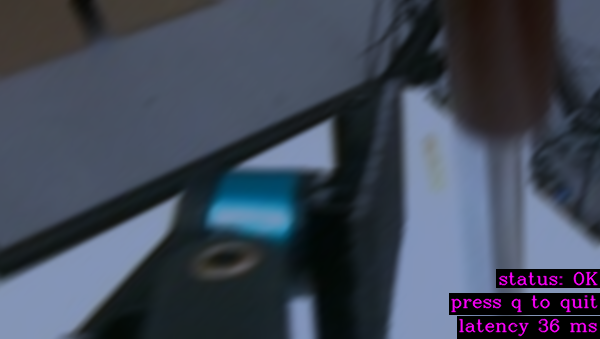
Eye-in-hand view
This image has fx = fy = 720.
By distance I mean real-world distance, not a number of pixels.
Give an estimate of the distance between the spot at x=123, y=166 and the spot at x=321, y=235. Approx. 1.56 metres.
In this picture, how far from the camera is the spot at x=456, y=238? Approx. 0.47 metres.
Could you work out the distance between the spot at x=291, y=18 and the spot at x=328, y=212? Approx. 1.84 metres.
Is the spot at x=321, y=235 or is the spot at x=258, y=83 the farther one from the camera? The spot at x=258, y=83.
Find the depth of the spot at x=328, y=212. Approx. 0.08 metres.
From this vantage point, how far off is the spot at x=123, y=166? Approx. 1.60 metres.
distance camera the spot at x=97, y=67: Approx. 1.87 metres.
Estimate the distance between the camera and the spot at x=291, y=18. Approx. 1.87 metres.
